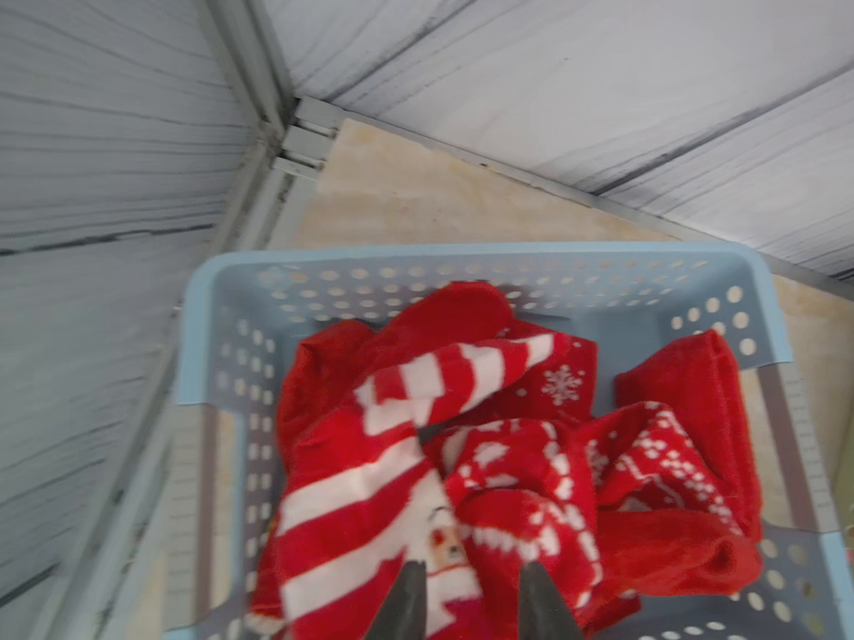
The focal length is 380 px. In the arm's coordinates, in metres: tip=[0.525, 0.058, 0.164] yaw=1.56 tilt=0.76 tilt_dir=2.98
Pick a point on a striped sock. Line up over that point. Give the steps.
Striped sock: pixel (351, 514)
Going straight down, the gripper lands at: (437, 532)
Gap right in the image ≈ -0.037 m
Gap up in the image ≈ 0.006 m
Image right, in the arm's axes = (cos(yaw), sin(yaw)) = (cos(1.56), sin(1.56)) = (0.011, 1.000)
Image up, in the arm's axes = (-sin(yaw), cos(yaw)) = (-1.000, 0.011)
Move = gap right · image right + gap up · image up = -0.037 · (0.011, 1.000) + 0.006 · (-1.000, 0.011) = (-0.006, -0.037) m
Target = tip + move = (0.525, 0.058) + (-0.006, -0.037) = (0.519, 0.021) m
Distance to move = √((-0.006)² + (-0.037)²) = 0.037 m
Lined up before the move (within 0.02 m)? 0.037 ≥ 0.02, so no
